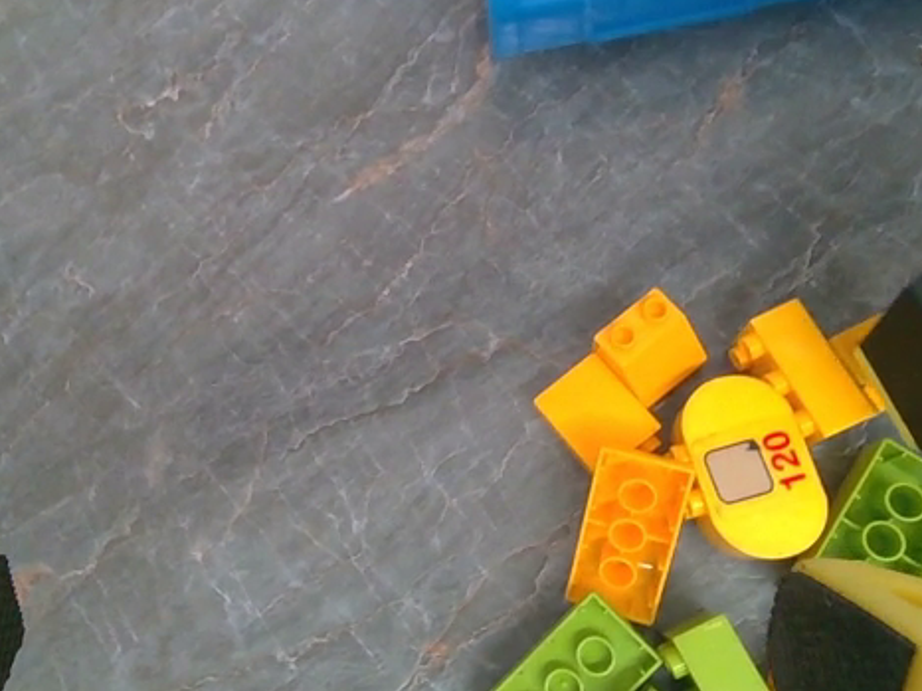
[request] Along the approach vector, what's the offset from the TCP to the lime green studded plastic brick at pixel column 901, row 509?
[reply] 14.6 centimetres
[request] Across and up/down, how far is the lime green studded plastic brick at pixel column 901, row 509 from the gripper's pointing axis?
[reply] right by 17.8 centimetres / down by 11.1 centimetres
